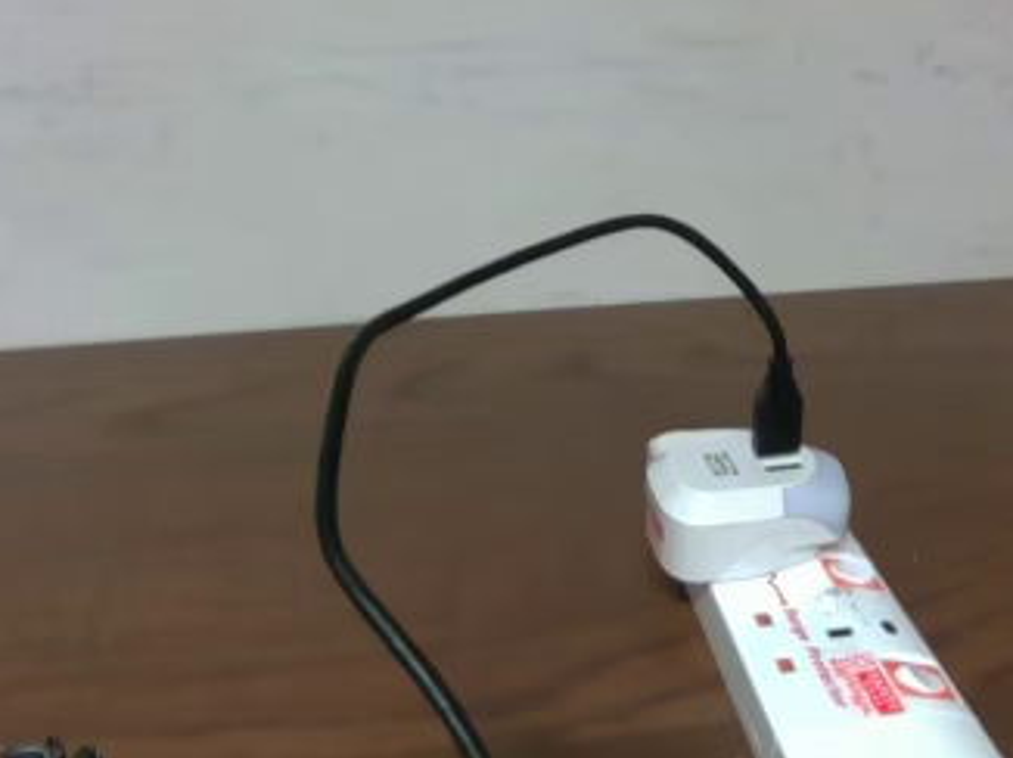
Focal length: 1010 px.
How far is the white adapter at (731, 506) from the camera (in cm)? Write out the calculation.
True size ~ 6.8 cm
Edge pixels: (650, 506), (846, 506)
Size in the image = 846 - 650 = 196 px
Distance from the camera = focal length * true size / size in the image = 1010 * 6.8 / 196 = 35.0 cm
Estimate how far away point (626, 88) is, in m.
0.568
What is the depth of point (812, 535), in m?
0.348
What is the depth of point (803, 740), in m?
0.289
